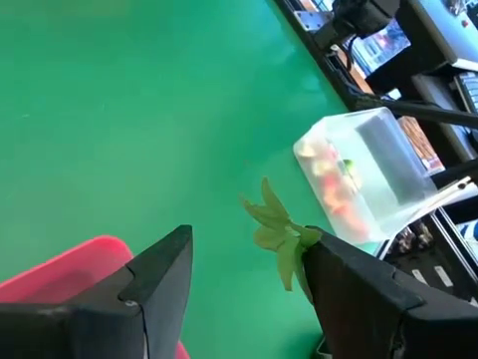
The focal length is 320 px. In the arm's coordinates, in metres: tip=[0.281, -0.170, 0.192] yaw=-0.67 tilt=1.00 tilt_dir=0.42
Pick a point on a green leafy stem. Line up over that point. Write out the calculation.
Green leafy stem: pixel (281, 237)
Going straight down, the gripper lands at: (73, 305)
Error right in the image ≈ 0.013 m
Error up in the image ≈ 0.001 m
Image right, in the arm's axes = (cos(yaw), sin(yaw)) = (cos(-0.67), sin(-0.67)) = (0.784, -0.621)
Image up, in the arm's axes = (-sin(yaw), cos(yaw)) = (0.621, 0.784)
Move = error right × image right + error up × image up = 0.013 × (0.784, -0.621) + 0.001 × (0.621, 0.784) = (0.011, -0.007) m
New position = tip + move = (0.281, -0.170) + (0.011, -0.007) = (0.292, -0.177) m
Length of the move = √(0.011² + (-0.007)²) = 0.013 m
Already lined up (within 0.02 m)? 0.013 < 0.02, so yes
